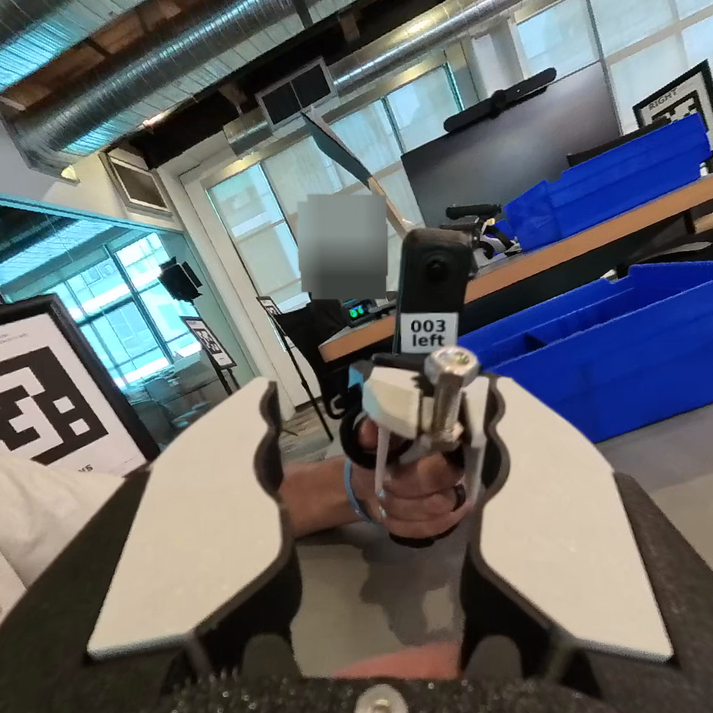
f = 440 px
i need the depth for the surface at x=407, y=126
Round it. 493 cm
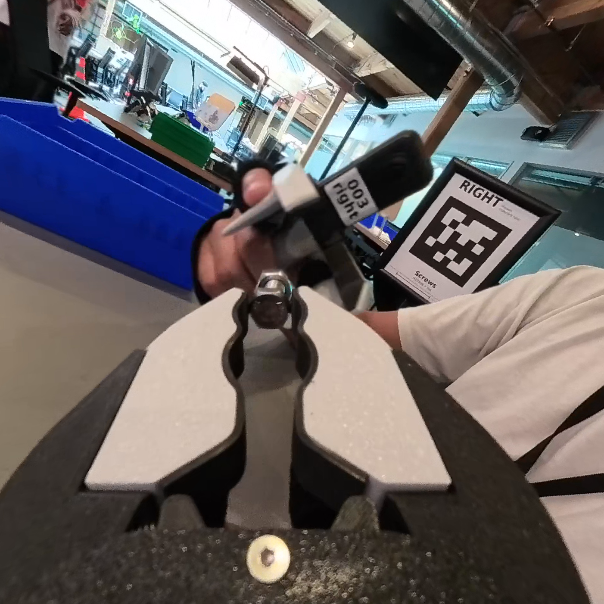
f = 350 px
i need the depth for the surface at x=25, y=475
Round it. 6 cm
